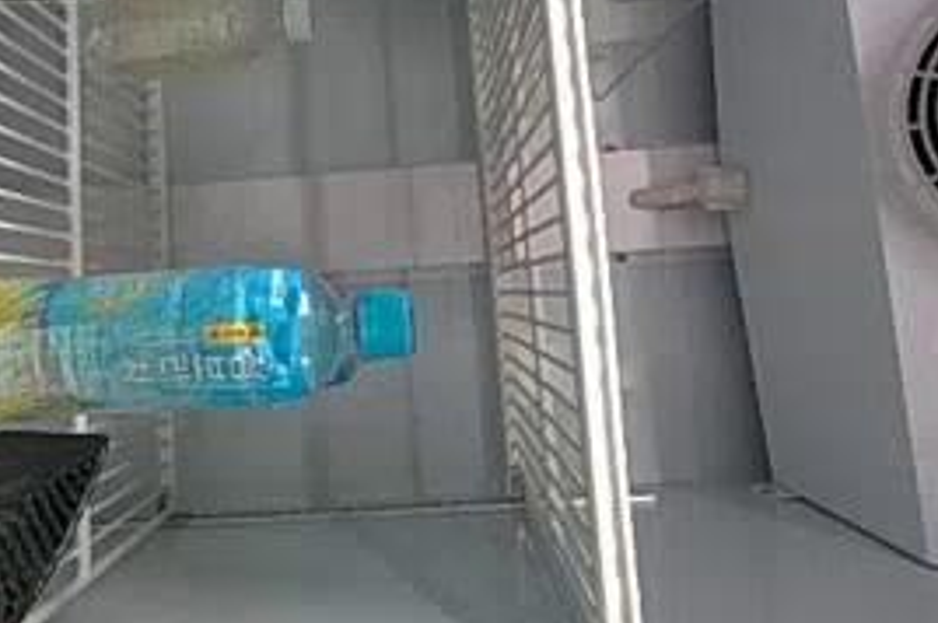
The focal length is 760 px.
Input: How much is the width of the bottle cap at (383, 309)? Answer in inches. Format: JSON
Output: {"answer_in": 1.0}
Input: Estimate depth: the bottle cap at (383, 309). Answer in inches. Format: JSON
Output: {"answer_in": 13.2}
